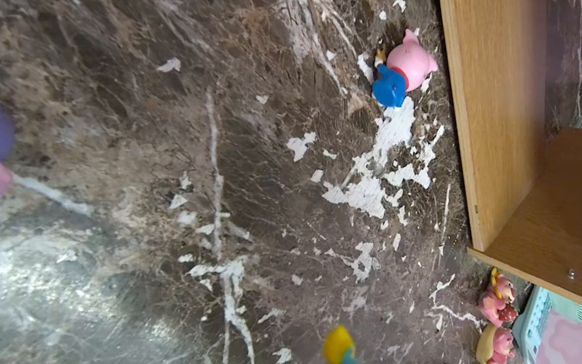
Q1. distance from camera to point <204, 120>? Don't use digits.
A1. one hundred eighty-nine millimetres

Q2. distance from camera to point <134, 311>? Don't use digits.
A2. one hundred ninety-two millimetres

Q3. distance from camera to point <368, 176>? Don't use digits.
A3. two hundred fifty-six millimetres

